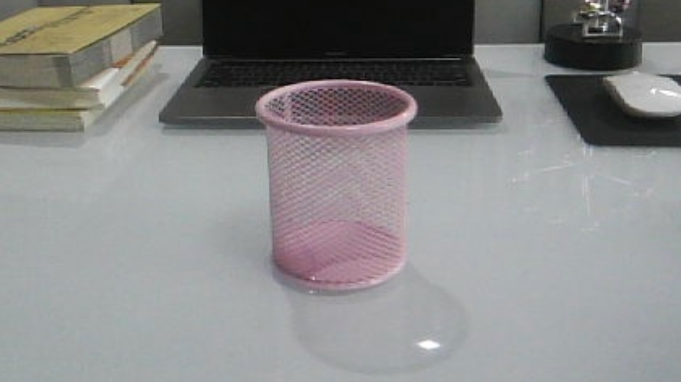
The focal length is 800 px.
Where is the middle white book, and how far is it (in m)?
(89, 94), 0.697 m
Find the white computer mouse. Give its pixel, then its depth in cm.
(636, 93), 70.6 cm
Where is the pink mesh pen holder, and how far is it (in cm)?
(338, 144), 41.3 cm
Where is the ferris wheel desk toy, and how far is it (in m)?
(592, 36), 0.875 m
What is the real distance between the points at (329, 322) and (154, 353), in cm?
9.1
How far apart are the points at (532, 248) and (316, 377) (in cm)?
18.2
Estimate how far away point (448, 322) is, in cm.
42.7
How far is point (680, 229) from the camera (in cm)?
52.6
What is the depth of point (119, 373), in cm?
38.7
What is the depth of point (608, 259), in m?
0.49
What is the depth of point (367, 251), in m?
0.44
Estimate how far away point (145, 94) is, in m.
0.82
